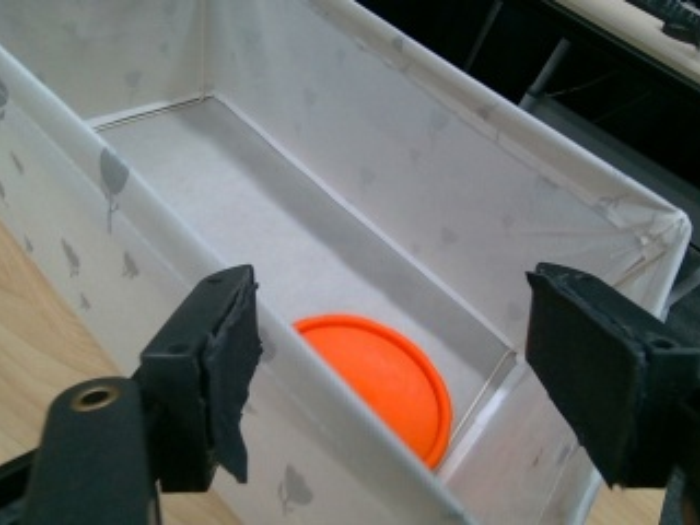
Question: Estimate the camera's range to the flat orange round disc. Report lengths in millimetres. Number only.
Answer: 370

